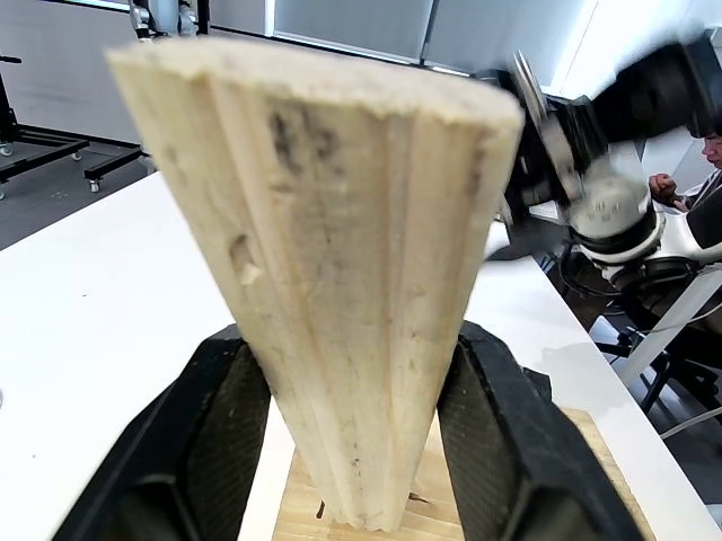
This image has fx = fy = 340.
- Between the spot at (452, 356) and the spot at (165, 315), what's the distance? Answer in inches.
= 12.0
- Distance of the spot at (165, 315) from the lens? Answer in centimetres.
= 30.8
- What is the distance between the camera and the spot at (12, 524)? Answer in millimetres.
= 169
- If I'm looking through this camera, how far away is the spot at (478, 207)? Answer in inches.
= 2.0
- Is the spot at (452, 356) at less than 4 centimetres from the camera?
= No.
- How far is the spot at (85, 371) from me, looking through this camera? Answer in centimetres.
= 24.9
